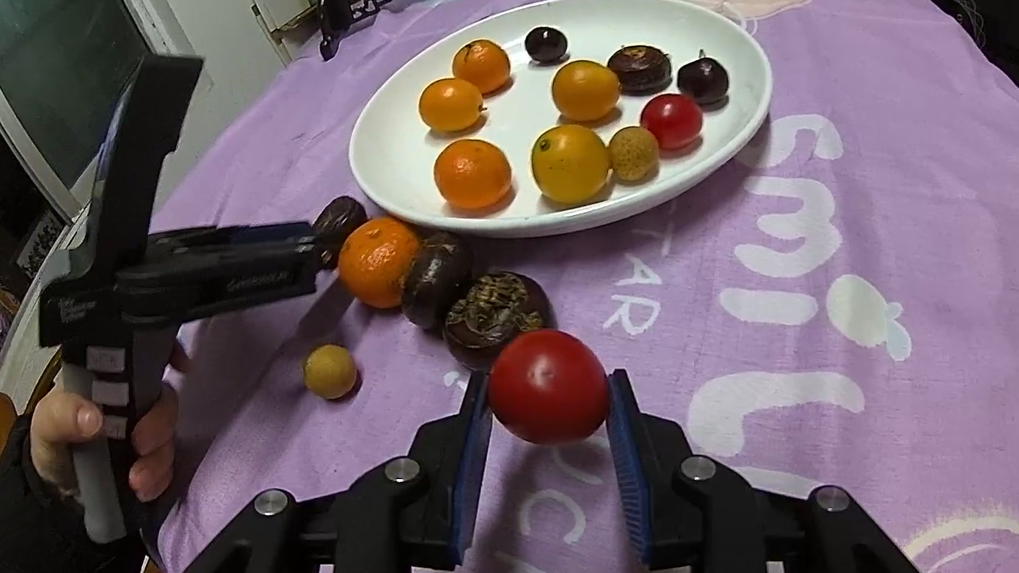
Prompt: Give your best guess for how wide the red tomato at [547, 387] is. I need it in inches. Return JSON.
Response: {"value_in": 1.2}

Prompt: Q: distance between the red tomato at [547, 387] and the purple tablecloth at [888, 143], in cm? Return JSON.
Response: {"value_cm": 23.4}

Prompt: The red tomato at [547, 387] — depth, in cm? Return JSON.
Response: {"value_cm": 10.7}

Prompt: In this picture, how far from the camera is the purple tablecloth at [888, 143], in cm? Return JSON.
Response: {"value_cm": 19.6}

